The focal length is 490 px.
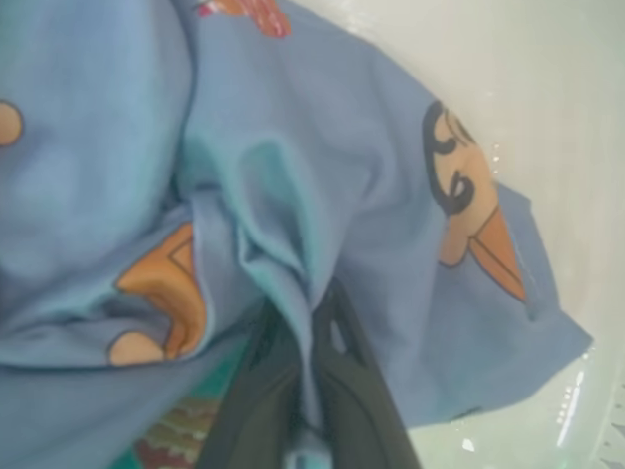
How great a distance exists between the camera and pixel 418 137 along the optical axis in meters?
0.14

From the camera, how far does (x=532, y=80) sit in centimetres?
14.7

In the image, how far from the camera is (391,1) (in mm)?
137

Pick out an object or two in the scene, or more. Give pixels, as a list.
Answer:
- clothes (83, 152)

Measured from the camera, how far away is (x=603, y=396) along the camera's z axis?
17.9 centimetres

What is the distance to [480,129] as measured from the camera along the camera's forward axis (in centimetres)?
15.1

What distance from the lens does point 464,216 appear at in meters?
0.14

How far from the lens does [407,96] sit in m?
0.14
